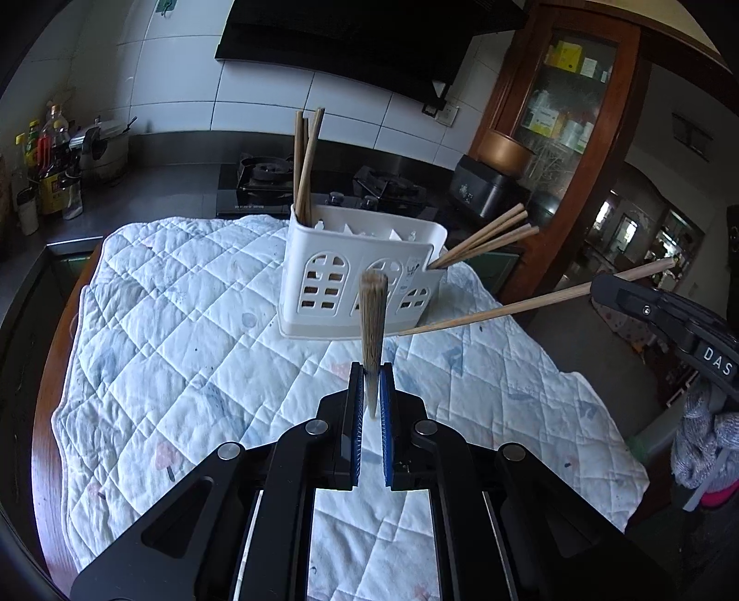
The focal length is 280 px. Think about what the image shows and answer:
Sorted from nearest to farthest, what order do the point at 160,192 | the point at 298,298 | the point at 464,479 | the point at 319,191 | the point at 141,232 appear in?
the point at 464,479
the point at 298,298
the point at 141,232
the point at 160,192
the point at 319,191

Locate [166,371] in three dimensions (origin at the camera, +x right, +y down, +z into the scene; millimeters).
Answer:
(-214, 75, 232)

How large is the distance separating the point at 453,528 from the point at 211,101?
3.623 ft

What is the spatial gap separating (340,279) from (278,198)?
506mm

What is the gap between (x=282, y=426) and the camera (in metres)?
0.237

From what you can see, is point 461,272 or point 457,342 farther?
point 461,272

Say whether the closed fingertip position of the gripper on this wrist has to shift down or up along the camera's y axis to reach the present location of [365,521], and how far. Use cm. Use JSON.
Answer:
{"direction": "down", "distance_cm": 15.3}

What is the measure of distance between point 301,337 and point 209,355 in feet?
0.364

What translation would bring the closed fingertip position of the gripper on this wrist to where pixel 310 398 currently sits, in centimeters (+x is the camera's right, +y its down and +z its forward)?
(-6.3, 6.6, 14.1)

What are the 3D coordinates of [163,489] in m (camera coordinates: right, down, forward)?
(-0.173, 0.157, 0.146)

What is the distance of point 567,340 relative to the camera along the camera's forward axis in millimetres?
2141

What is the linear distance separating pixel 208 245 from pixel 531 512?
0.499 meters

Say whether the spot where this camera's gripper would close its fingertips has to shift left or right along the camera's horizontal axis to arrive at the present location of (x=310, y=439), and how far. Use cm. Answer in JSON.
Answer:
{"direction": "left", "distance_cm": 1.7}

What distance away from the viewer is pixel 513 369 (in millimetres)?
401

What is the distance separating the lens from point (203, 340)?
279 millimetres

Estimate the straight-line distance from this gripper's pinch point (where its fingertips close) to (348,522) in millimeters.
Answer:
161

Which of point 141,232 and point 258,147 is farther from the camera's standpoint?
point 258,147

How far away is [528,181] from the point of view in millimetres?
1093

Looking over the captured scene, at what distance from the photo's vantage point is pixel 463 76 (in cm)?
95.3

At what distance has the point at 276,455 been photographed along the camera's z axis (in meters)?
0.064

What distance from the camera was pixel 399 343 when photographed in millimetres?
378

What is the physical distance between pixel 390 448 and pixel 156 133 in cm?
109.3

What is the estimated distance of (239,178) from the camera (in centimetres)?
67.1

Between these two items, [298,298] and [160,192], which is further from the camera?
[160,192]

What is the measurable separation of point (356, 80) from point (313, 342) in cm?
100.3

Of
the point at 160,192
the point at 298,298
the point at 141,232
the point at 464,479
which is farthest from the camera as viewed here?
the point at 160,192

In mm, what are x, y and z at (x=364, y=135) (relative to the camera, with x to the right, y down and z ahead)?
(-33, -659, 1018)
